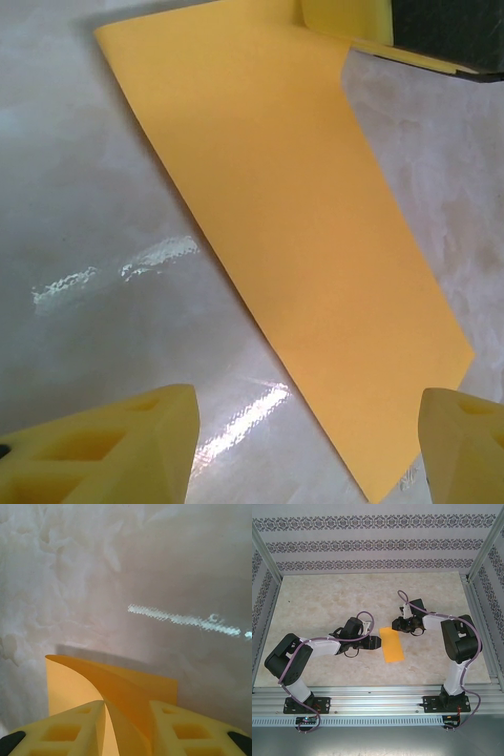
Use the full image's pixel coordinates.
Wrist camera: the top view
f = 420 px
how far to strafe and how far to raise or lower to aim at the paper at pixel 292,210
0.3in to the left; 0.8in up.
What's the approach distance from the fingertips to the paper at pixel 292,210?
3.0in.
